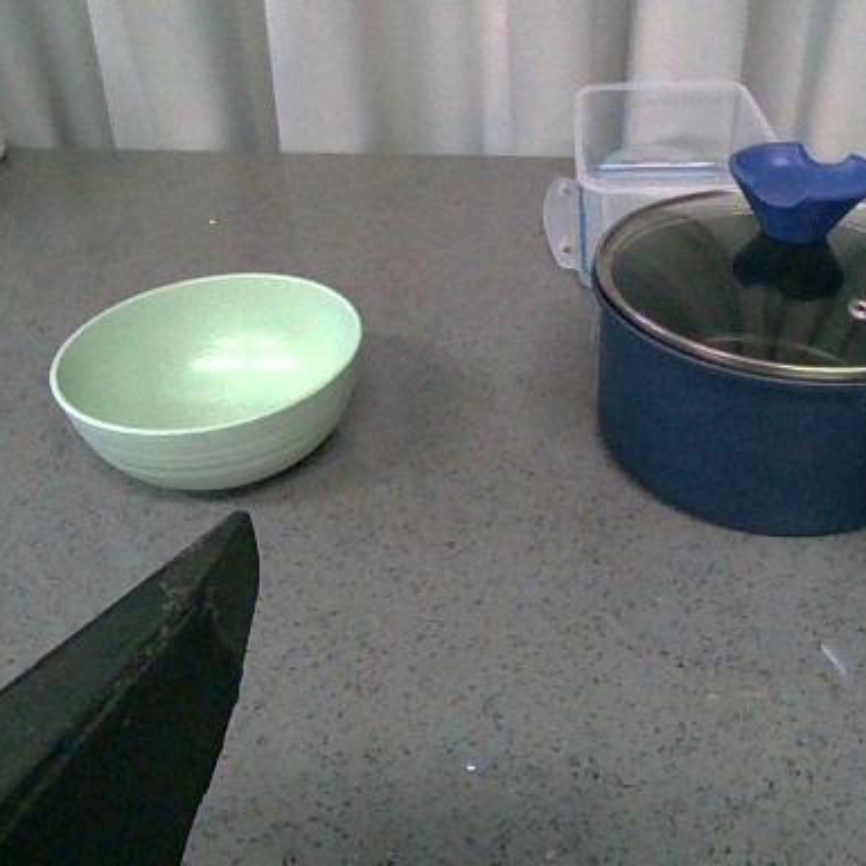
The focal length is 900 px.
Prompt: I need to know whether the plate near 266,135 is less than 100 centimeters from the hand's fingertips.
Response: There isn't a plate in this view.

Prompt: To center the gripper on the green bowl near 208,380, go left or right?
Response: Left.

